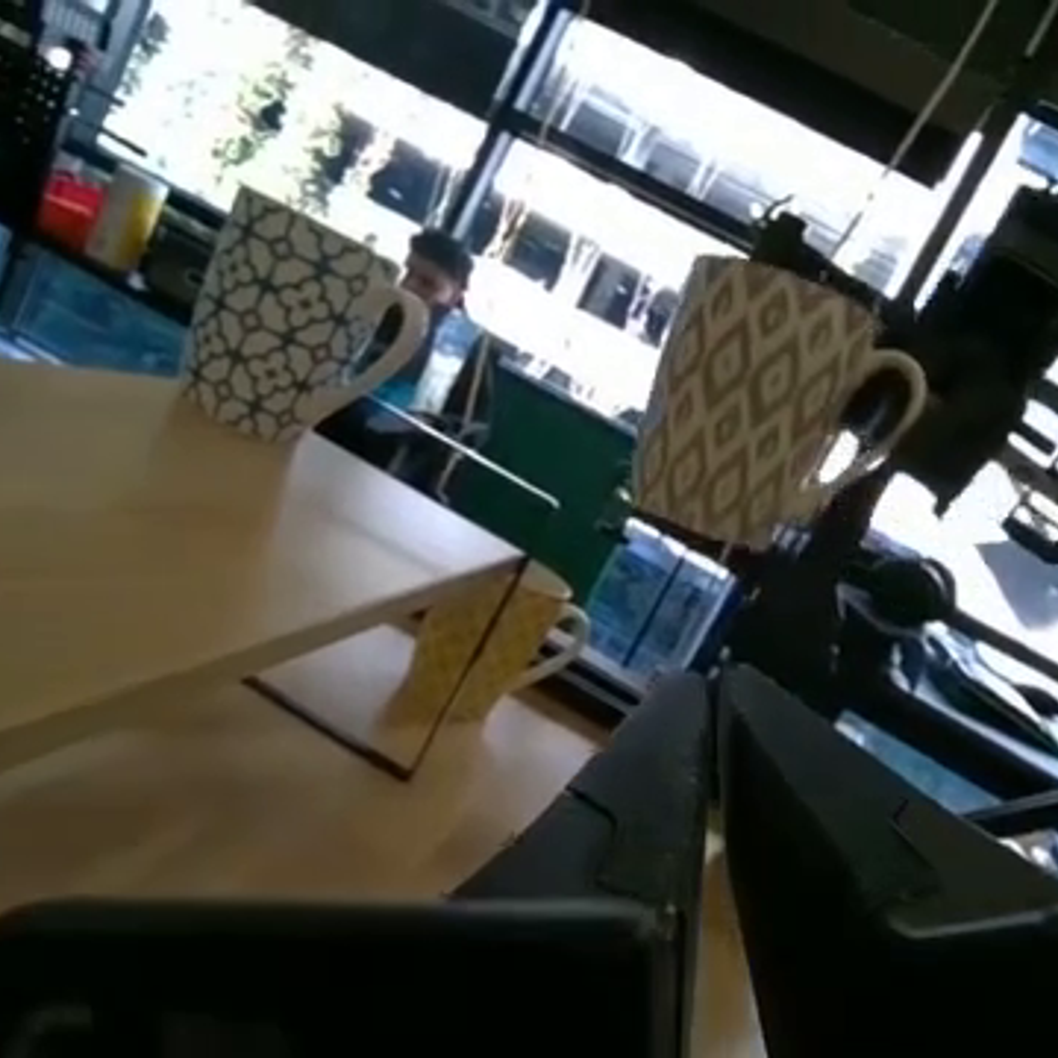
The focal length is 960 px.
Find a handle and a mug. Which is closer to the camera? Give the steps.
Handle: pixel (553, 662), depth ≈ 70.4 cm
Mug: pixel (298, 292), depth ≈ 45.0 cm
Comparison: 45.0 < 70.4
Closer: mug
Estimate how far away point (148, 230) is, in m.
1.900
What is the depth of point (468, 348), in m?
2.355
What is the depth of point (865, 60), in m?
2.884
